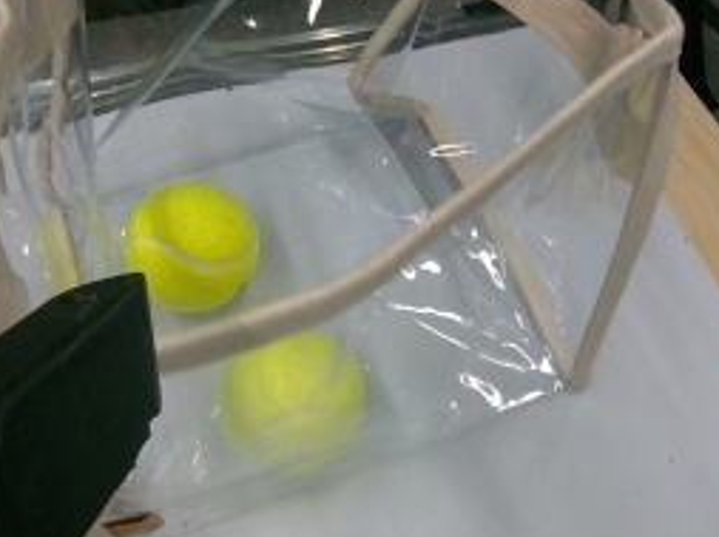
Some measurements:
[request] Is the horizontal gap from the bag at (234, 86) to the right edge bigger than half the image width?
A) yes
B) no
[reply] A
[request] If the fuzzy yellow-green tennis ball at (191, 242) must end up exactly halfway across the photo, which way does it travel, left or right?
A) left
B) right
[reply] B
